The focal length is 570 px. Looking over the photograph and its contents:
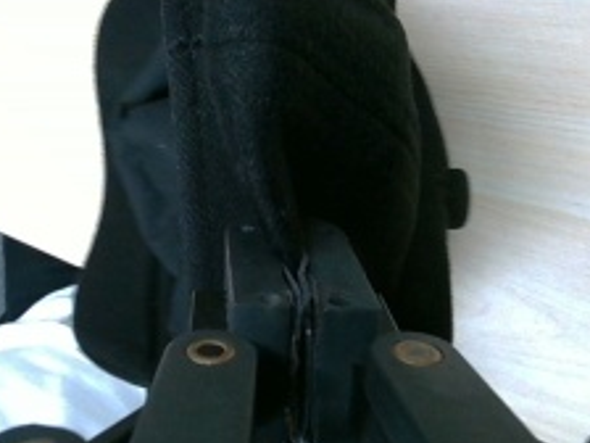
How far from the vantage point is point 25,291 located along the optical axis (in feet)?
1.726

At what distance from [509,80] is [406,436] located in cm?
21.3

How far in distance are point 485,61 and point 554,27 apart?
0.027 m

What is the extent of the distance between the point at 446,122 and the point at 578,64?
53 mm

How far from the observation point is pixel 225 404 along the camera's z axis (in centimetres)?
6.2

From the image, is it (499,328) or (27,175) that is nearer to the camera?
(499,328)

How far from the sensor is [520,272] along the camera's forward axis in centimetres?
25.6

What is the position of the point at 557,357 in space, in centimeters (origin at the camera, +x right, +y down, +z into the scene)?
(10.9, 5.7, 25.5)

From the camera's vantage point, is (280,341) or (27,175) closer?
(280,341)

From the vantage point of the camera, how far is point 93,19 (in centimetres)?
34.6

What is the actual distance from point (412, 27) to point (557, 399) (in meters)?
0.172

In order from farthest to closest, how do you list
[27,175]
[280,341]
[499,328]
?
[27,175], [499,328], [280,341]

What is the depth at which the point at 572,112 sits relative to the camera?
0.778 ft

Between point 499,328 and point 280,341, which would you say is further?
point 499,328

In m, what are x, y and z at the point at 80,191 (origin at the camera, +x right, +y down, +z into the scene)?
(-0.147, -0.021, 0.376)

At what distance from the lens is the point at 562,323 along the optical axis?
25.2cm

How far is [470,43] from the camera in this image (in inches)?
9.84

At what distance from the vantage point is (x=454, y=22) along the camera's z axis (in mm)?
251

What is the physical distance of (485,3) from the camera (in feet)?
0.803

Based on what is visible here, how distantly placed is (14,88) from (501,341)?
0.351 m

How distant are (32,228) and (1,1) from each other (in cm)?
16.3

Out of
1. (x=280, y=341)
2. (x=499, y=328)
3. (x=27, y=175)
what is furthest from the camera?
(x=27, y=175)

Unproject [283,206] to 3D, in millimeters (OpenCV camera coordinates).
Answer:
(-2, -2, 94)
